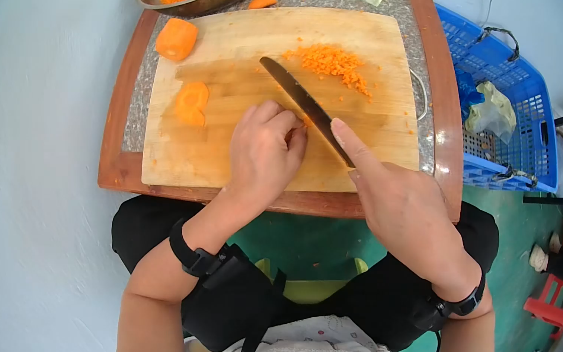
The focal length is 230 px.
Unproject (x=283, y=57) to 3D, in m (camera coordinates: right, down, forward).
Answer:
(0.004, -0.157, 0.274)

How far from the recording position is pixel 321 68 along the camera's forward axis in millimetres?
269

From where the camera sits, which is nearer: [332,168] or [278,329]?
[332,168]

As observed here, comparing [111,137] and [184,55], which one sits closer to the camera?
[184,55]

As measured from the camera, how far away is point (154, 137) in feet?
0.93

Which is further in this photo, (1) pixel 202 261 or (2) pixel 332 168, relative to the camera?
(2) pixel 332 168

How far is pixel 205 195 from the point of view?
29.6 centimetres

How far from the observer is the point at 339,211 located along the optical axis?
283 millimetres

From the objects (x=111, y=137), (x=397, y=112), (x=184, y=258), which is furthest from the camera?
(x=111, y=137)

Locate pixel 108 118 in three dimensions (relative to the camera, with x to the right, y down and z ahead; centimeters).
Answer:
(-30.3, -10.7, 31.1)

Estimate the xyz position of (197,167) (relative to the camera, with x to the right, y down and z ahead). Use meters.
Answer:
(-0.106, -0.011, 0.276)

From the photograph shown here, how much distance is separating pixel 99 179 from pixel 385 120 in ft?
1.49

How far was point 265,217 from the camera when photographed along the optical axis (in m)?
0.70

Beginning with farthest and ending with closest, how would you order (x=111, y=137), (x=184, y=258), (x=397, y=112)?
1. (x=111, y=137)
2. (x=397, y=112)
3. (x=184, y=258)

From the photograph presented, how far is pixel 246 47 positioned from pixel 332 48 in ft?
0.39

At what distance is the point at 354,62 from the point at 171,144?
0.874ft

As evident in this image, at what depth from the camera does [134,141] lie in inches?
11.95

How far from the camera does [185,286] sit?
23.5 centimetres

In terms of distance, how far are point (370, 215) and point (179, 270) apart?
209 mm

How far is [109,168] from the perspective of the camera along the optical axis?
0.30 m

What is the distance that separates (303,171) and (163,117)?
20.5 centimetres

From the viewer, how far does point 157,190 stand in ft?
0.98

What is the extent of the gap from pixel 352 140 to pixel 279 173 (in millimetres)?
77
